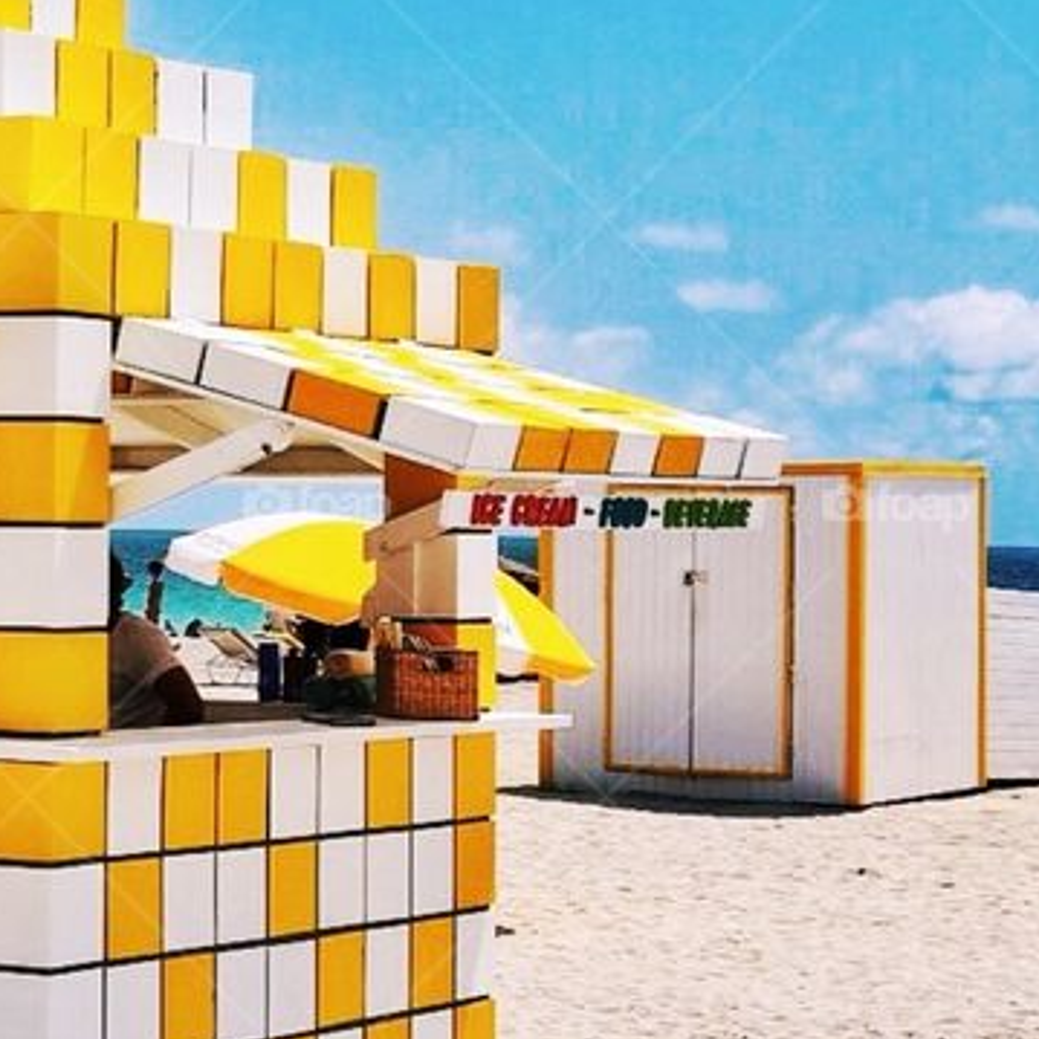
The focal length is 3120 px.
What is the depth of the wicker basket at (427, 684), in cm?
958.6
